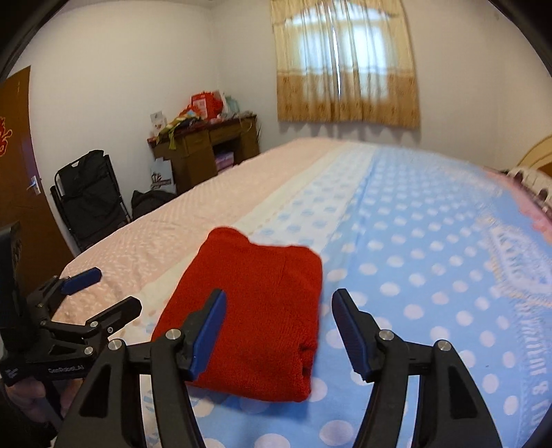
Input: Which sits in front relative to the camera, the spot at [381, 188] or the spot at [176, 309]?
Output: The spot at [176, 309].
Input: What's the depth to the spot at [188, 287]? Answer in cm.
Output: Around 20.3 centimeters.
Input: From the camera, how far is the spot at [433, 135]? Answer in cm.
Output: Around 146.9 centimeters.
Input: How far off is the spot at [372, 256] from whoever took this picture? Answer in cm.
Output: Around 32.1 centimeters.
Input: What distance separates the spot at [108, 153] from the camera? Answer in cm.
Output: Around 132.1 centimeters.
